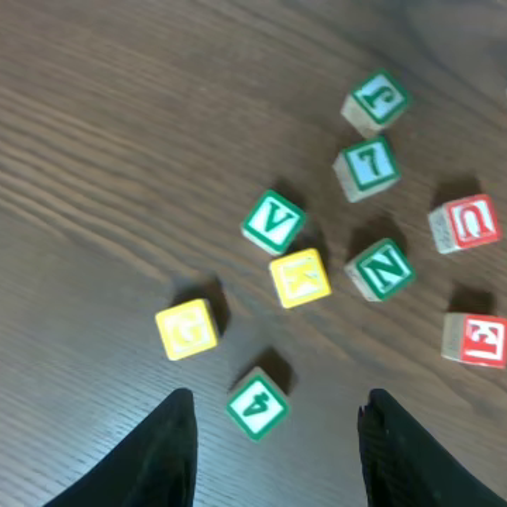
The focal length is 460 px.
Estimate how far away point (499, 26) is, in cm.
33.8
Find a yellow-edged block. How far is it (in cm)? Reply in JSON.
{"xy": [297, 269], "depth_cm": 28.2}
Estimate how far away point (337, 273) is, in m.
0.313
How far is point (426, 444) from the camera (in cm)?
7.0
